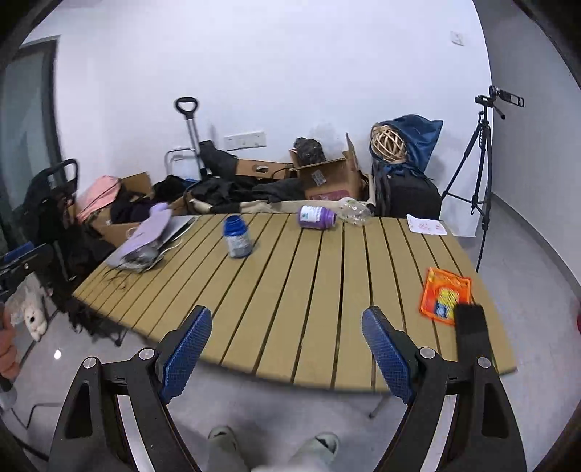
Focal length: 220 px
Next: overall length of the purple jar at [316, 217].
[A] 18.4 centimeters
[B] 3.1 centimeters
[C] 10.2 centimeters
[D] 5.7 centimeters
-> C
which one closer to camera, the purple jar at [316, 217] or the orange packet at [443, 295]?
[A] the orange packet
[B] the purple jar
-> A
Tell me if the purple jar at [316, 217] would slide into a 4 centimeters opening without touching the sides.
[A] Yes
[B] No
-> B
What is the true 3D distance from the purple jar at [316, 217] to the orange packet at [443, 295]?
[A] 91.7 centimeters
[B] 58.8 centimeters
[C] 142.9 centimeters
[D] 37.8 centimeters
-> D
